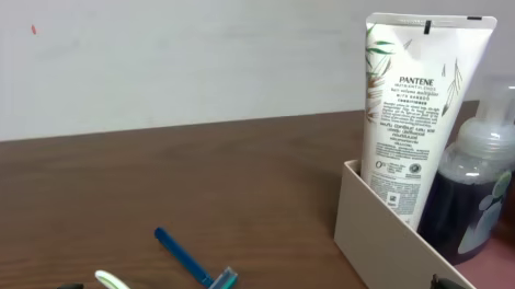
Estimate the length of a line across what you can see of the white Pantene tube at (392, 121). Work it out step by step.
Physical size ~ 12.7 cm
Edge pixels: (368, 184), (434, 15)
Size in pixels = sqrt((434 - 368)**2 + (184 - 15)**2) = 181 px
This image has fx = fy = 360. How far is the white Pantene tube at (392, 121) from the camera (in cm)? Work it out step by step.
Distance from the camera = focal length * physical size / size in pixels = 360 * 12.7 / 181 = 25.3 cm
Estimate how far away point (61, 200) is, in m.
0.429
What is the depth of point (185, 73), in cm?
56.4
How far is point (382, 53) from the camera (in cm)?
24.0
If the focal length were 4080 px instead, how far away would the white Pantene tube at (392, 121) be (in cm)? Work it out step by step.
Distance from the camera = focal length * physical size / size in pixels = 4080 * 12.7 / 181 = 286.3 cm
